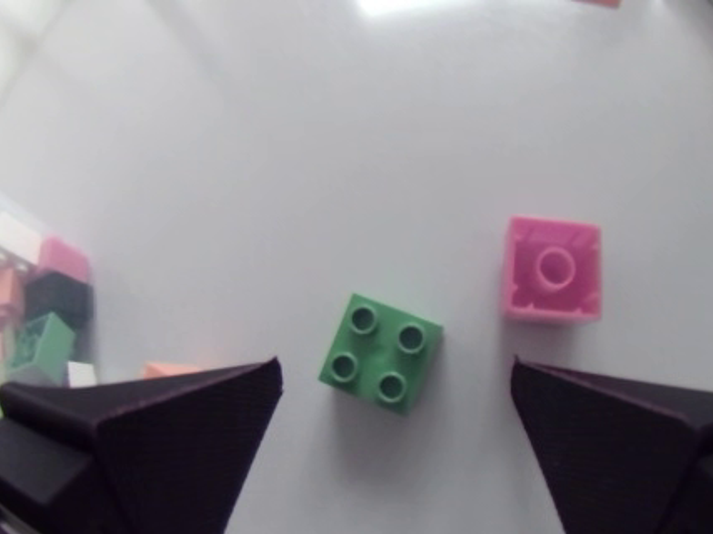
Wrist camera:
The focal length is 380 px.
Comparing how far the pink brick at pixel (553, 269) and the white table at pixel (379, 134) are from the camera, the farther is the white table.
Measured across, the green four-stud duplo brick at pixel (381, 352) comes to 30 mm.
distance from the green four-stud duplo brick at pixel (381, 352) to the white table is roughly 96 mm
